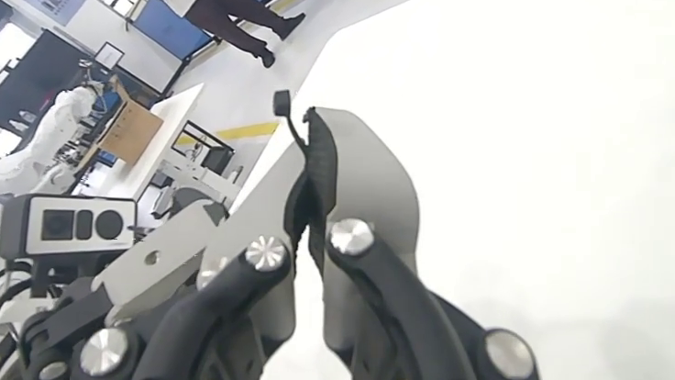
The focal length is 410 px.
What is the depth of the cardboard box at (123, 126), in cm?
161.8
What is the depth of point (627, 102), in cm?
26.3
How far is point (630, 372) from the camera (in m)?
0.195
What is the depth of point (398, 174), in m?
0.108
